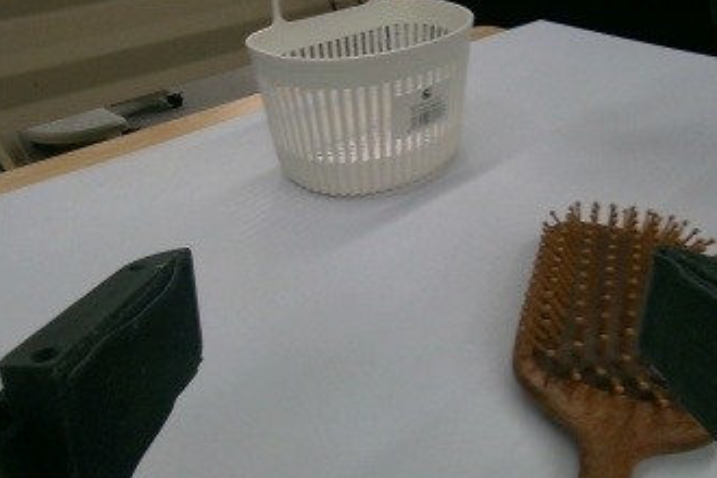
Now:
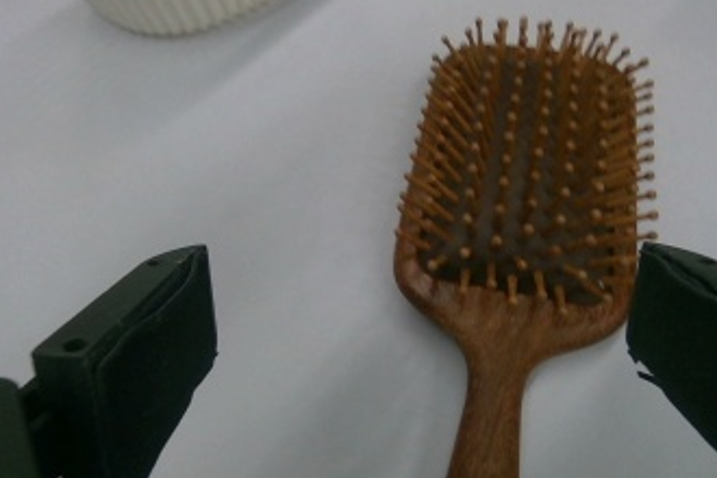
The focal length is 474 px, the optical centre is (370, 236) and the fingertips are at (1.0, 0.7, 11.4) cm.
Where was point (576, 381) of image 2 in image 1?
out of view
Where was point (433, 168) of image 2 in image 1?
[546, 290]
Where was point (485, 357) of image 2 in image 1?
[595, 438]
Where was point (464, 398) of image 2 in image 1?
[577, 475]
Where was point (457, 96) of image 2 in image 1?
[564, 252]
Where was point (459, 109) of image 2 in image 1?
[566, 259]
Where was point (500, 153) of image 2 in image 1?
[601, 294]
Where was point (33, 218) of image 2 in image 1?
[219, 304]
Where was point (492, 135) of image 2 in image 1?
[594, 281]
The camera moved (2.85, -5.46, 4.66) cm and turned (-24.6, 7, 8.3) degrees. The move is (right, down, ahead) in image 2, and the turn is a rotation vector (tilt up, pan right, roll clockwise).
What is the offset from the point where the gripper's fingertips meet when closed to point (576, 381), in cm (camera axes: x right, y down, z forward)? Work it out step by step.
Match in image 1: out of view, so can't triangulate
Depth ~ 15.7 cm
Right of the camera = (x - centre x) * depth / focal length = (576 - 370) * 15.7 / 474 = 6.8 cm
Down from the camera = (y - centre y) * depth / focal length = (381 - 236) * 15.7 / 474 = 4.8 cm
From the fingertips = (right, down, depth) - fingertips = (6.8, 4.8, 15.7) - (1.0, 0.7, 11.4) = (5.8, 4.1, 4.3) cm
Is that point where the fingertips would close? no
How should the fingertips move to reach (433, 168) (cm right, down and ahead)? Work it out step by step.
Match in image 1: (546, 290)
Lens distortion: small
Corrected for the turn = (546, 290) rotated by (24.6, -7, -8.3) degrees = (481, 60)
Disparity in y = 60 - 168 = -108 px
Pixels from centre = 60 - 236 = -176 px
Depth = (focal length * move down - pixels from centre * move ahead) / disparity = (474 * (-5.46) - (-176) * 4.66) / (-108) = (-2588.04 - (-820.16)) / (-108) = -1767.88 / (-108) = 16.4 cm
Right of the camera = (x - centre x) * depth / focal length = (433 - 370) * 16.4 / 474 = 2.2 cm
Down from the camera = (y - centre y) * depth / focal length = (168 - 236) * 16.4 / 474 = -2.4 cm
From the fingertips = (right, down, depth) - fingertips = (2.2, -2.4, 16.4) - (1.0, 0.7, 11.4) = (1.2, -3.1, 5.0) cm
Is that point where the fingertips would close? no
